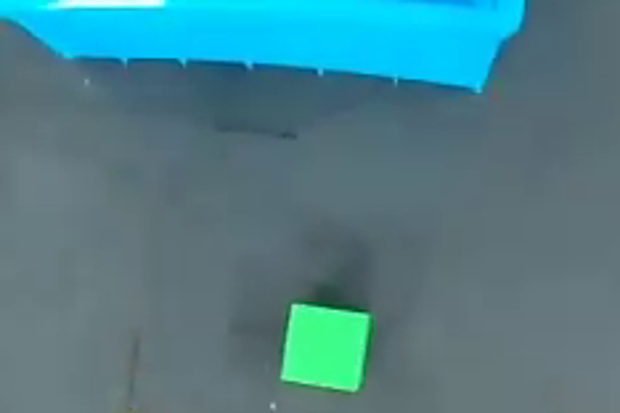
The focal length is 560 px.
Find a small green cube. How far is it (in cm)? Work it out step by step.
Location: (324, 340)
Edges: (284, 341), (365, 354)
Apparent size = sqrt((365 - 284)^2 + (354 - 341)^2) = 82 px
Physical size: about 3.0 cm
Depth = focal length * physical size / apparent size = 560 * 3.0 / 82 = 20.5 cm
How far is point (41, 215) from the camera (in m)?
0.247
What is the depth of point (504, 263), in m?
0.231
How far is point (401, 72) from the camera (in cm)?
23.6
